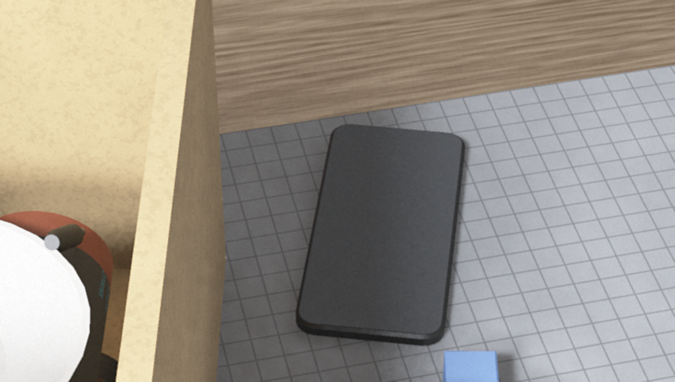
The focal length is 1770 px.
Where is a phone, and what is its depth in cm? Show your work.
Pixel: (383, 236)
Edges: (312, 226), (454, 242)
Span in pixels = sqrt((454 - 312)**2 + (242 - 226)**2) = 143 px
Real span ~ 7.4 cm
Depth = focal length * real span / span in pixels = 1770 * 7.4 / 143 = 91.6 cm
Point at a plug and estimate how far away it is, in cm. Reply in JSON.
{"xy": [64, 237], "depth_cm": 72.6}
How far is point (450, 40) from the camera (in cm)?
211.1
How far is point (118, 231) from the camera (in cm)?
89.1
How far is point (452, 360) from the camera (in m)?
0.84
